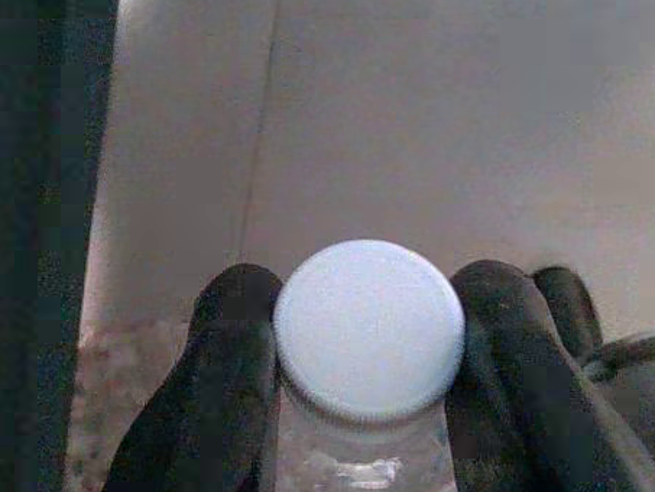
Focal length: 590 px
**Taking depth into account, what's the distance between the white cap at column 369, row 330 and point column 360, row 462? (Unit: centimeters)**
2.7 cm

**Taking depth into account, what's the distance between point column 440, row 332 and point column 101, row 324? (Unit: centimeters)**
73.4 cm

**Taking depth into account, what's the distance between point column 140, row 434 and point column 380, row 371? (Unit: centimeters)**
3.4 cm

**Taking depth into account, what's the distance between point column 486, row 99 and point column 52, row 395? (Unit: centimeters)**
61.6 cm

